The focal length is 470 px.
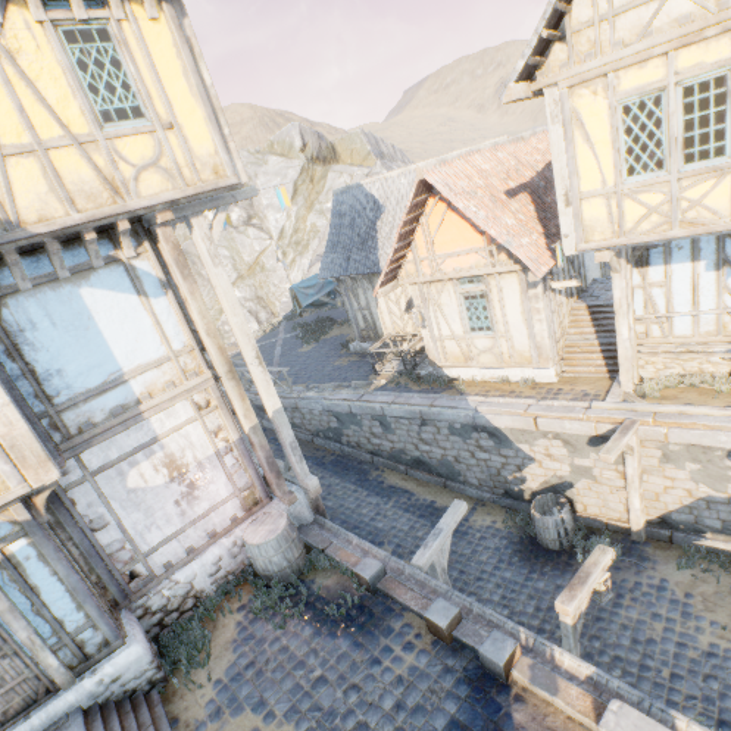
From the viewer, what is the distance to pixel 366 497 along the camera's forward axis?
15.0m

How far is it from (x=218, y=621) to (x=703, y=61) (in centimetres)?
1230

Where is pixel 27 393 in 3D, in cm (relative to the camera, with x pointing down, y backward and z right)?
(44, -720, -502)

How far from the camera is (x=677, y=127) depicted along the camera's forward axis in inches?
304

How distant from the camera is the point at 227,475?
9.30 metres

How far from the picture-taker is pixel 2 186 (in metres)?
6.42

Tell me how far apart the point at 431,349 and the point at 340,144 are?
36452 millimetres

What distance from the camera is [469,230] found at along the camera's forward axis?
41.1 feet

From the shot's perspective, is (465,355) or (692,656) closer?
(692,656)

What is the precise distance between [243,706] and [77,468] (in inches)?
177

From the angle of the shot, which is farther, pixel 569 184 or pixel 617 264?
pixel 617 264

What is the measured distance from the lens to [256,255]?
132ft

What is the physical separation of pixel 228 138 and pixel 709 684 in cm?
1288

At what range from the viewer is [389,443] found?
1566 centimetres

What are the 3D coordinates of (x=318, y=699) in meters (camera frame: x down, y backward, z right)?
(4.84, -6.60, -0.67)

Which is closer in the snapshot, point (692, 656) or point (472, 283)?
point (692, 656)

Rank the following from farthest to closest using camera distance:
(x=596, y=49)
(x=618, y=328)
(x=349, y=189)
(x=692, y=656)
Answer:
(x=349, y=189) → (x=618, y=328) → (x=692, y=656) → (x=596, y=49)

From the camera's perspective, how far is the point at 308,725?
6.29 m

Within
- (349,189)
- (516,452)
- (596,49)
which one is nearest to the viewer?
(596,49)

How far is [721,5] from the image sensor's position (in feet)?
22.2

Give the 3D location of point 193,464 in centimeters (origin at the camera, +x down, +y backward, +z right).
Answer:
(187, -887, -321)

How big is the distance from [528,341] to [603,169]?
17.6ft

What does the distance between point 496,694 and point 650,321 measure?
9.11 metres
